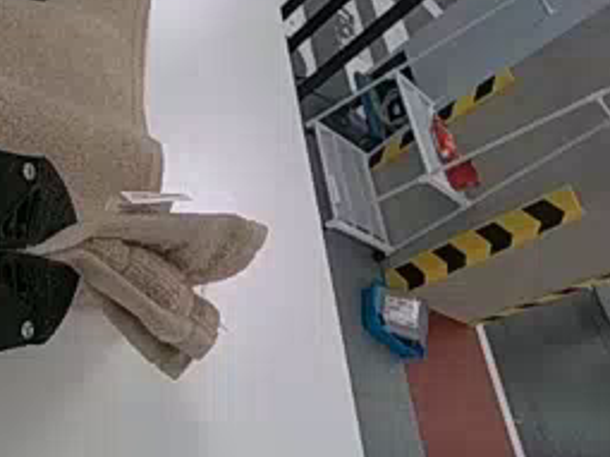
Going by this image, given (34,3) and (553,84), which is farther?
(553,84)

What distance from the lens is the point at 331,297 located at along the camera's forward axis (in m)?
0.44

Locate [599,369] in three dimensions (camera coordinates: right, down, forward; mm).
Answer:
(2421, 1175, 4491)

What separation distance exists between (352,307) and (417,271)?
36.6 cm

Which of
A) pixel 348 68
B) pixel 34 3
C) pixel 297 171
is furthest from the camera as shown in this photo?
pixel 348 68

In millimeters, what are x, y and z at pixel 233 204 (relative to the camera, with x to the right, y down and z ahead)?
(-56, -18, 398)

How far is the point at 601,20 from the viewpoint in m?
2.04

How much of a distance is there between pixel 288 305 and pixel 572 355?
169.87 inches

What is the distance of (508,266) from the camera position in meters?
2.22

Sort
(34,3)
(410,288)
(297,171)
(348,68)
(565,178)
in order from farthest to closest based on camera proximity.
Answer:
(348,68), (410,288), (565,178), (297,171), (34,3)

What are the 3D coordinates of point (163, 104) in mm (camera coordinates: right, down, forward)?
(-109, -95, 393)

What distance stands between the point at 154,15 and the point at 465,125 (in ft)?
6.70

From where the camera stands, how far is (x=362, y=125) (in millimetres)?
2757

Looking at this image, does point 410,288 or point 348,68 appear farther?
point 348,68

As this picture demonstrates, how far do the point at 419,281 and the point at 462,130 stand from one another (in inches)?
26.25

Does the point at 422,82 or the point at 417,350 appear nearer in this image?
the point at 417,350

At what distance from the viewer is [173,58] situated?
42.9cm

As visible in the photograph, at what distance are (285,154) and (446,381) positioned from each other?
2.13m

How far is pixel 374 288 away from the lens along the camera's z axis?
82.27 inches

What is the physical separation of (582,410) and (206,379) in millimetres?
4057

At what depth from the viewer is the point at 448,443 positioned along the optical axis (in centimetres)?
214.1

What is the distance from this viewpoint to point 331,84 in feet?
8.96

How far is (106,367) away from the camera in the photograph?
0.26 meters
